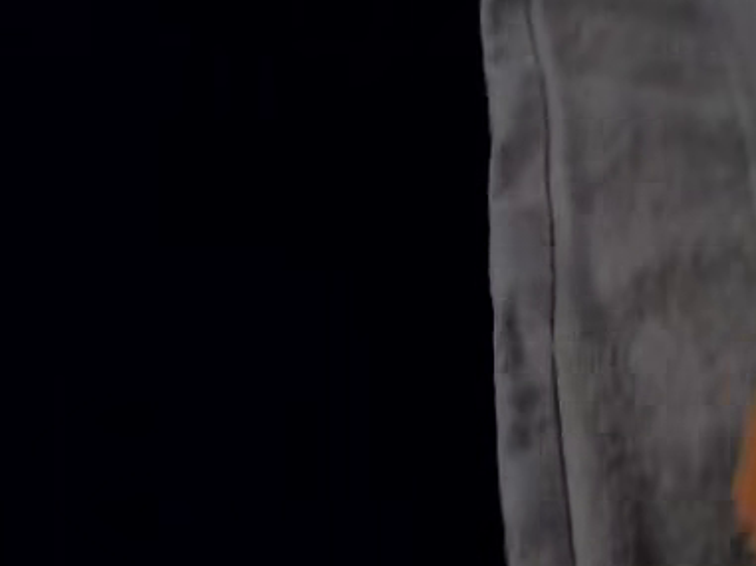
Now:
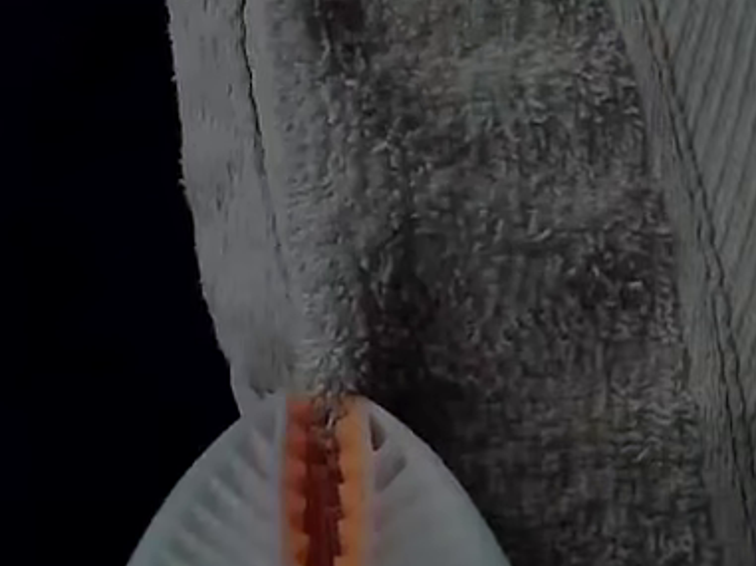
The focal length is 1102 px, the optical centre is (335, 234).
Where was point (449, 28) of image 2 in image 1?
out of view
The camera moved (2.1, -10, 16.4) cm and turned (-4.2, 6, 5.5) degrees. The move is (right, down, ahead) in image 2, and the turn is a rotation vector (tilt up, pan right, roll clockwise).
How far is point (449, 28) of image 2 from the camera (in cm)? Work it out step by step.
Match in image 1: out of view, so can't triangulate
Depth ≈ 13.6 cm
